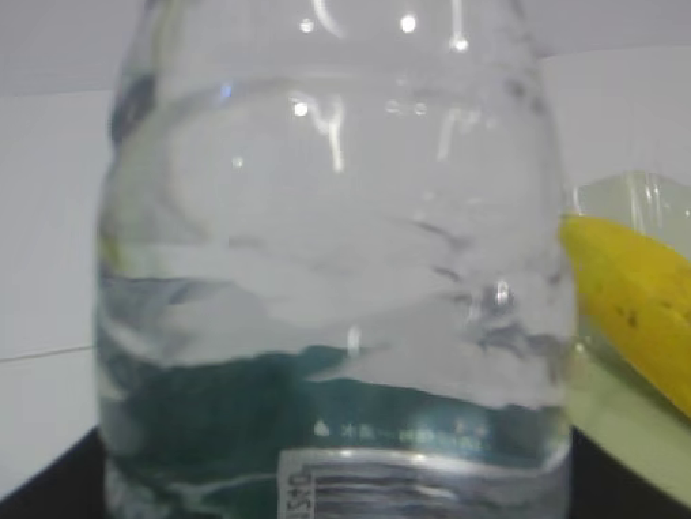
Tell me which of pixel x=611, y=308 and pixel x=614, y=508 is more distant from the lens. pixel x=611, y=308
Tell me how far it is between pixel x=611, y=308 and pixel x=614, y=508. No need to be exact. 18 cm
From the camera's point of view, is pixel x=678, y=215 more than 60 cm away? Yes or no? no
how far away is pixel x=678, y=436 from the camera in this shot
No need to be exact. 21 cm
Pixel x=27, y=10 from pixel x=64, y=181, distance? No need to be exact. 47 cm
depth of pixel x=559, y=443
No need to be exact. 9 cm
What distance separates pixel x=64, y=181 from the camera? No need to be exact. 38 cm
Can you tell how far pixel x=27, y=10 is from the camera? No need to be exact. 74 cm
